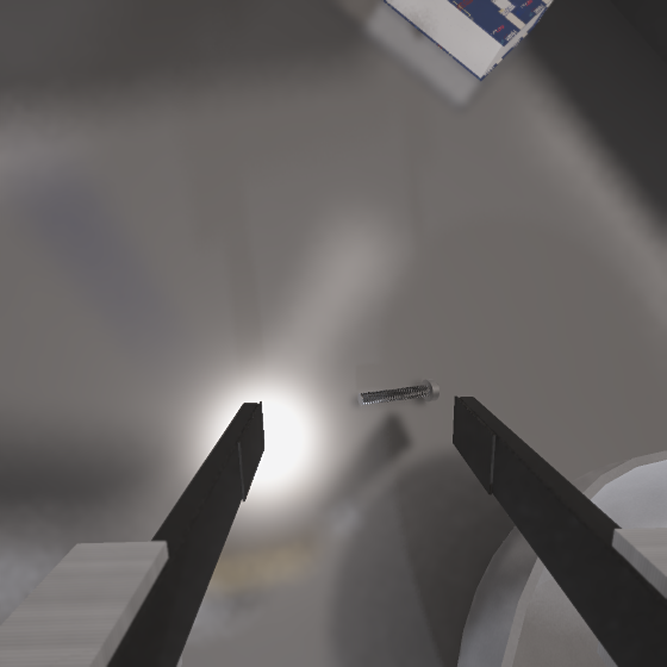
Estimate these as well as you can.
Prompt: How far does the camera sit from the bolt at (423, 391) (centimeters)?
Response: 17.1 cm

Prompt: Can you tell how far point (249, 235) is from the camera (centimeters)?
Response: 18.2 cm

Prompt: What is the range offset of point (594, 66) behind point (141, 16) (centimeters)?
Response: 13.7 cm

